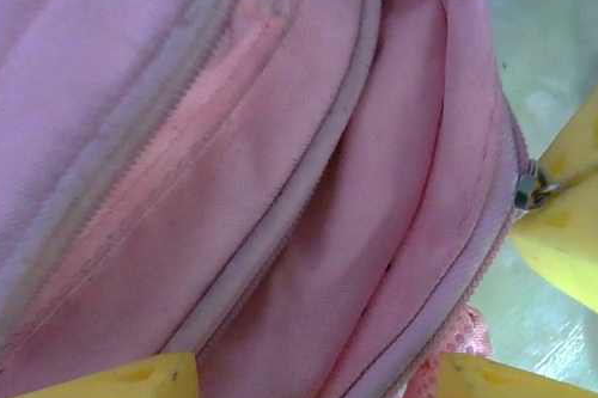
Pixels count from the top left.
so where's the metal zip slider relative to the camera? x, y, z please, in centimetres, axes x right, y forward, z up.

(4.6, 9.5, 0.2)

